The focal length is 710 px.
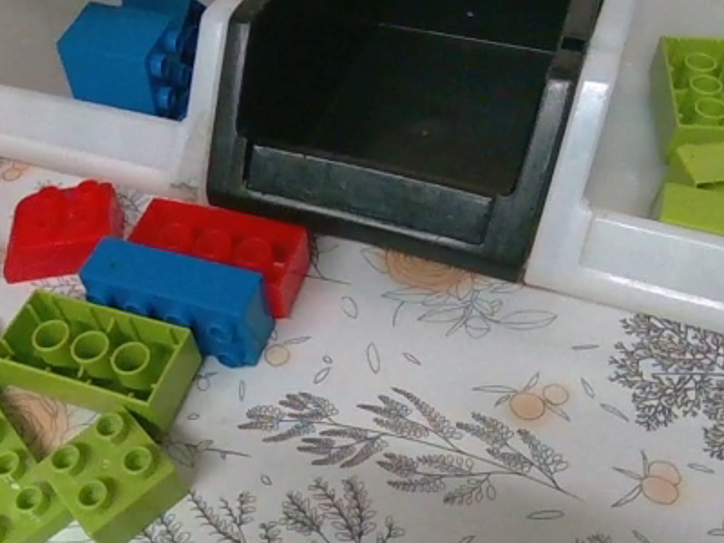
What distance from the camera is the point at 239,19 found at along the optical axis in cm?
25.5

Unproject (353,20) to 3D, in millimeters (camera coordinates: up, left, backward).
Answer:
(118, 4, -347)

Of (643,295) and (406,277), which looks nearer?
(643,295)

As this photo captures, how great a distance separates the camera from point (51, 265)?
278 mm

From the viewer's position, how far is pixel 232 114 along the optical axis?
0.850 feet

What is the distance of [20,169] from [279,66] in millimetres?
140

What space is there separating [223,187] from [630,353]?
159mm

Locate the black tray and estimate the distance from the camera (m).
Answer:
(411,98), 0.344 m

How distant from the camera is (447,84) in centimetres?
35.1

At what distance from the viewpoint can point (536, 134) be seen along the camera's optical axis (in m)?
0.232

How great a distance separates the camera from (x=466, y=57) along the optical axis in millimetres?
366

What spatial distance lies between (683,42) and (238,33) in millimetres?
201

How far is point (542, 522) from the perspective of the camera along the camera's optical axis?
21.3 cm

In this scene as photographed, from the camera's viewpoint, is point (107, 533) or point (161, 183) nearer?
point (107, 533)

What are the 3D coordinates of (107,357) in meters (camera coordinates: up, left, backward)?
(-0.029, 0.086, -0.232)

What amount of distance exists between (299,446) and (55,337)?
9.5 cm

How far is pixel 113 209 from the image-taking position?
11.23 inches

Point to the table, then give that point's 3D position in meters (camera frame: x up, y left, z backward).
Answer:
(502,498), at (-0.071, -0.044, -0.219)

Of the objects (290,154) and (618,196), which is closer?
(290,154)
